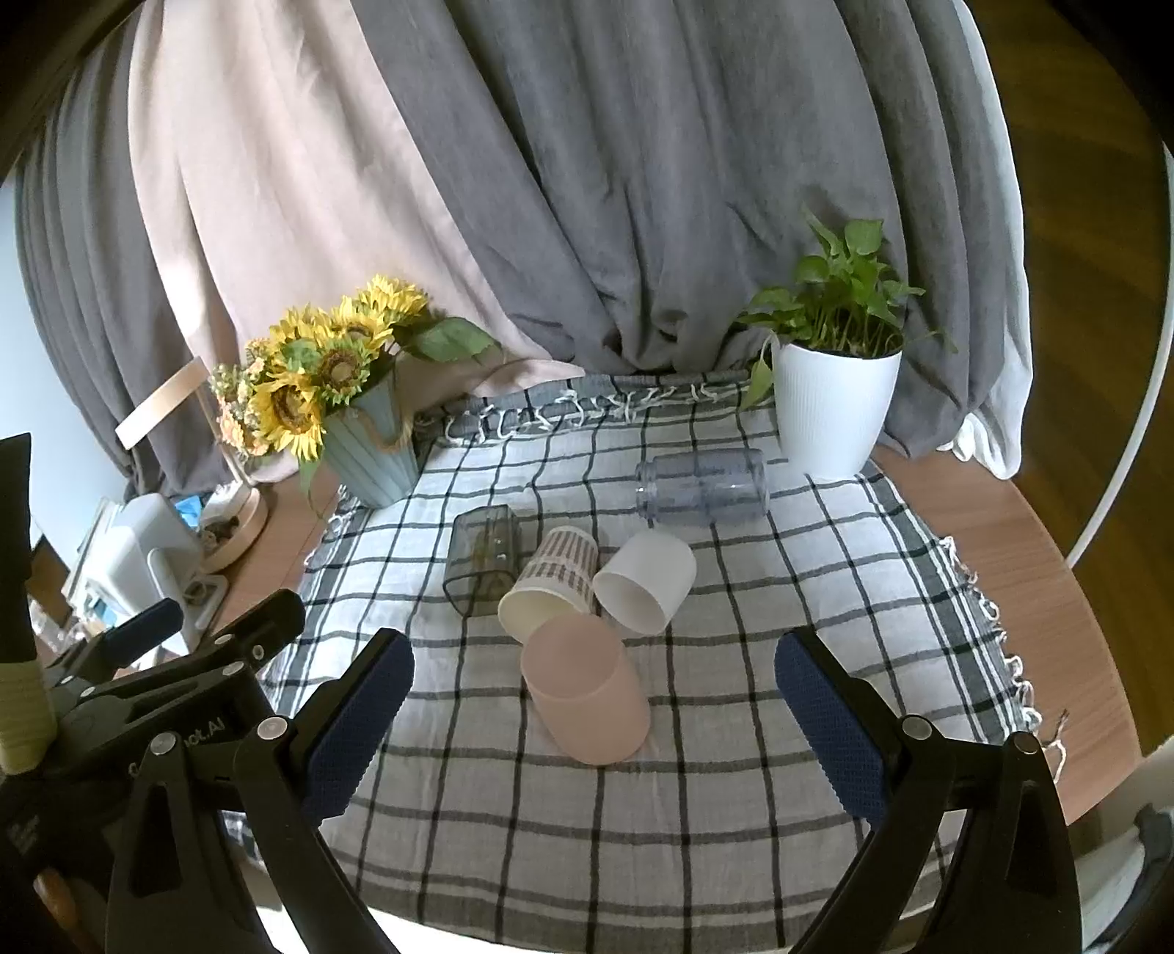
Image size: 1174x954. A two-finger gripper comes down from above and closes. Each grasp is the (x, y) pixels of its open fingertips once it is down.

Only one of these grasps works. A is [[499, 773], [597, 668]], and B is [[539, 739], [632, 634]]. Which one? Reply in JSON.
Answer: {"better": "B", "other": "finger_hits_object"}

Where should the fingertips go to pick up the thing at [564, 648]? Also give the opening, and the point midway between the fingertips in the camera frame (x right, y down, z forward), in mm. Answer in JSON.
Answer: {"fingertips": [[522, 710], [646, 659]], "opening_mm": 81, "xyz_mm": [-5, 108, 251]}

